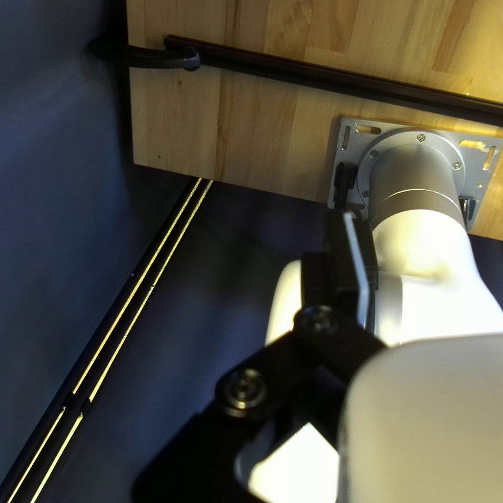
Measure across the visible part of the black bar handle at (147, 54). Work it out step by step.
True size: about 11.9 cm
Opposite edges: (87, 46), (200, 62)
Size in pixels = sqrt((200 - 87)^2 + (62 - 46)^2) = 114 px
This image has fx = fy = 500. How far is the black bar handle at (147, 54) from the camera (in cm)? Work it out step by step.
Distance = focal length * true size / size in pixels = 500 * 11.9 / 114 = 52.2 cm
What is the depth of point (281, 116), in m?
0.572
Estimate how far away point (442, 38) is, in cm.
50.1
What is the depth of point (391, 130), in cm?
56.4
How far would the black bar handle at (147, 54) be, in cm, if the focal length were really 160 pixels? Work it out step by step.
Distance = focal length * true size / size in pixels = 160 * 11.9 / 114 = 16.7 cm
